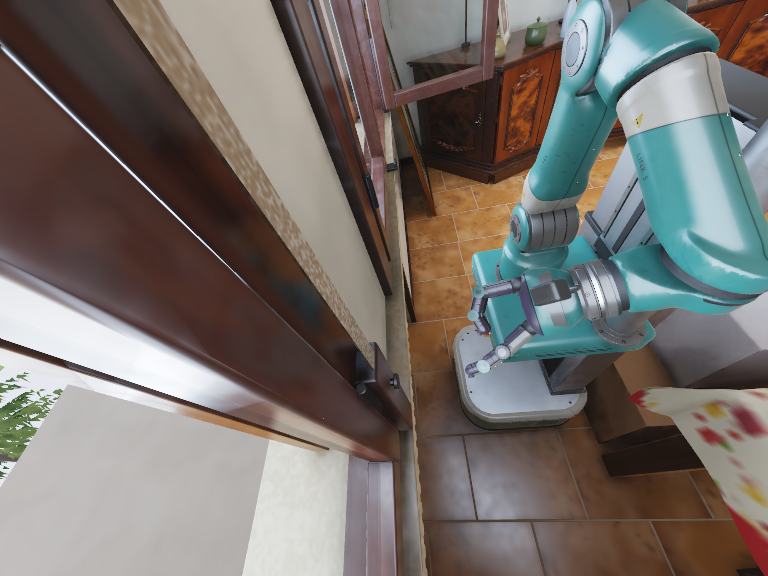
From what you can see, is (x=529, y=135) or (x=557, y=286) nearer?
(x=557, y=286)

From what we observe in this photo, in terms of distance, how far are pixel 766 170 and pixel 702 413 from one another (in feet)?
1.976

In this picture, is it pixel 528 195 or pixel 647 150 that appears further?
pixel 528 195

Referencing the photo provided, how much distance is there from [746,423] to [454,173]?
2.286m

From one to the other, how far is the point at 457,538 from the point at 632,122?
1396 millimetres

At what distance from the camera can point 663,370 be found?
92.5 cm

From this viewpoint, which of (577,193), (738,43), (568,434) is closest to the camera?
(577,193)

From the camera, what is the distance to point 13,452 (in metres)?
3.464

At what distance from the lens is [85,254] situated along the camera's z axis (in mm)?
78

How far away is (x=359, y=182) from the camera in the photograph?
1.673 ft

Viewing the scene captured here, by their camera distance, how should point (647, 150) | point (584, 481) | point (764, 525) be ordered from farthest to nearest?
point (584, 481) > point (764, 525) > point (647, 150)

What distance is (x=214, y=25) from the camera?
194mm

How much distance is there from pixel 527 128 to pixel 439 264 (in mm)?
1214

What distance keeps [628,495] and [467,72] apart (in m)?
1.860

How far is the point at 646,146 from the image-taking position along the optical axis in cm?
25.4

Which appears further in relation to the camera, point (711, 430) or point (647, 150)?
point (711, 430)

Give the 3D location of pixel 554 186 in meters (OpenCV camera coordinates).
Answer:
(0.273, -0.163, 0.444)

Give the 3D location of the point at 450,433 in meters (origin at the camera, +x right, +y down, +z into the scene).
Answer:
(0.310, 0.678, 1.290)

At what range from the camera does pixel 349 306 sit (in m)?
0.412

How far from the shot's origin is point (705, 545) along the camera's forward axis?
3.066ft

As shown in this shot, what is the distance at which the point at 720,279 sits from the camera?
216mm

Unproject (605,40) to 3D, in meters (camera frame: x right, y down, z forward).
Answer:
(0.223, -0.249, 0.278)

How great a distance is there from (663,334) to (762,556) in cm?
57.1
